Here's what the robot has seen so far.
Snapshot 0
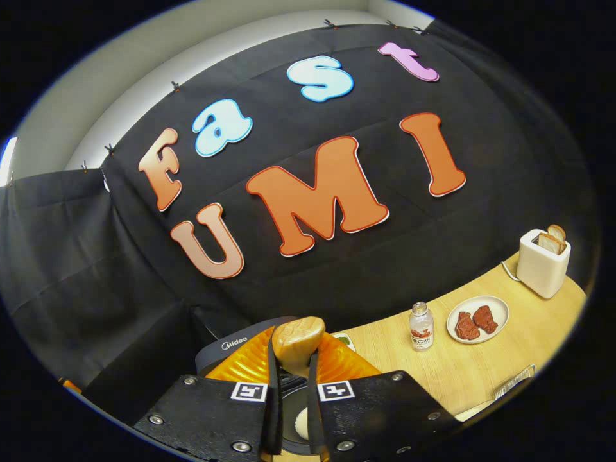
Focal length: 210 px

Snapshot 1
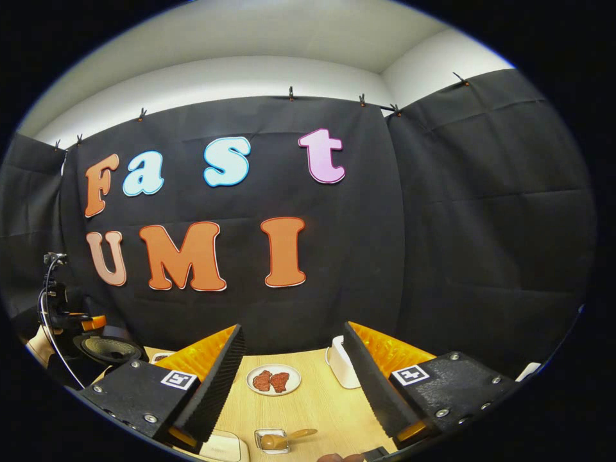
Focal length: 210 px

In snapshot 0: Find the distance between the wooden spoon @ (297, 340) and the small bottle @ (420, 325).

42.9 centimetres

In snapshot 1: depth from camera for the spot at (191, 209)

68.9 centimetres

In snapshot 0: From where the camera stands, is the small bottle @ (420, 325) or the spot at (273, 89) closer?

The small bottle @ (420, 325)

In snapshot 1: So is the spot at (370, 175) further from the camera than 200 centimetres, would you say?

No

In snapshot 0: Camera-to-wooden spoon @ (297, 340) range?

9.8 centimetres

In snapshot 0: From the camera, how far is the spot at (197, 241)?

70.2 centimetres

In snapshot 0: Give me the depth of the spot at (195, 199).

64.6 centimetres

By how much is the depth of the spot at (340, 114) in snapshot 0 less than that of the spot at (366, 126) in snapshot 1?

31.9 centimetres

